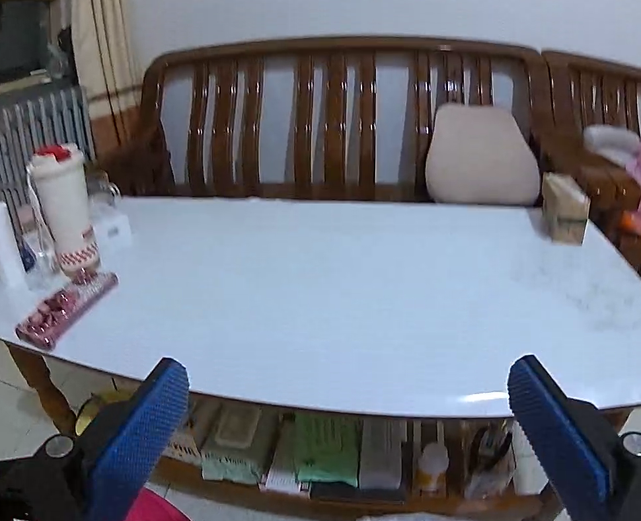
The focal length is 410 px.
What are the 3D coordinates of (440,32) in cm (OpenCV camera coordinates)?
(46.4, -90.1, 137.2)

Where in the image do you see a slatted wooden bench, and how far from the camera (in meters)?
(338,120), 1.506 meters

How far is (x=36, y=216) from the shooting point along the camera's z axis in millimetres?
488

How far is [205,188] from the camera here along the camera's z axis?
1636 mm

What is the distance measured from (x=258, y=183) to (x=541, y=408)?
162.3cm

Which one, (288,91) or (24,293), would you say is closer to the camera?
(24,293)

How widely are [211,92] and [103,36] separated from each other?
0.545m

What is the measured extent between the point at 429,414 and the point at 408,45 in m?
1.437

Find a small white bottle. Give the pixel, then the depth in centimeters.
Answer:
(432, 463), 55.1 centimeters

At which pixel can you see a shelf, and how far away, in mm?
(439, 504), 551 mm

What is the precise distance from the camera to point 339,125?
150.7 centimetres

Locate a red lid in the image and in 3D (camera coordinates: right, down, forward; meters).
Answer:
(55, 153), at (-0.380, -0.146, 0.472)

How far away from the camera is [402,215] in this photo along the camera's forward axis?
0.708 metres

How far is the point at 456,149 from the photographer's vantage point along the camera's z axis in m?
1.290

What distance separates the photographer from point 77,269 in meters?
0.542

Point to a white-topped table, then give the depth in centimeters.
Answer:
[338, 305], 47.9 centimeters

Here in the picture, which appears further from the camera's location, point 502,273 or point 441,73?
point 441,73

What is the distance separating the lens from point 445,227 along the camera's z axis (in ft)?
2.149

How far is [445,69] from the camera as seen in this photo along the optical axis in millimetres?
1401

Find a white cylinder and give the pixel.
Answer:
(2, 245)

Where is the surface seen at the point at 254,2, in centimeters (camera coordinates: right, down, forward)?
(-28.9, -105.8, 141.5)

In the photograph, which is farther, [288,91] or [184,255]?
[288,91]

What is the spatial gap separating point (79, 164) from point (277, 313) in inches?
14.12
